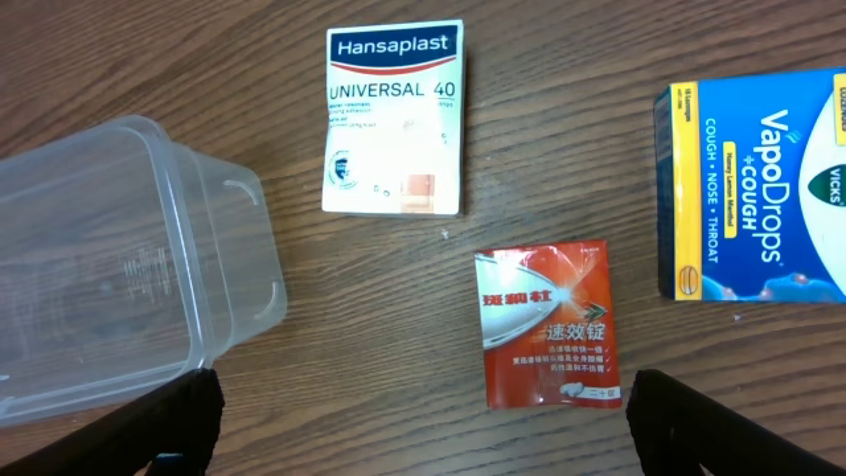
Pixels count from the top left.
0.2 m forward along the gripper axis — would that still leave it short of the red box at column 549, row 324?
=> no
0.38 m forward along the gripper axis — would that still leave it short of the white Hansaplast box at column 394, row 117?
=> no
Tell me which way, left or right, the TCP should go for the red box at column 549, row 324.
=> Right, no doubt.
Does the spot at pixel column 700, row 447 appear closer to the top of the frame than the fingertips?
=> No.
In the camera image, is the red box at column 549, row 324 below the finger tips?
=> No.
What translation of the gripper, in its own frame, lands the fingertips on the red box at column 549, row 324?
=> It's 6.9 cm right, 6.6 cm down and 11.7 cm forward in the gripper's frame.
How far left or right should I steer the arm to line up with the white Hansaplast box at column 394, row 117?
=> Maybe 1.5 cm left.
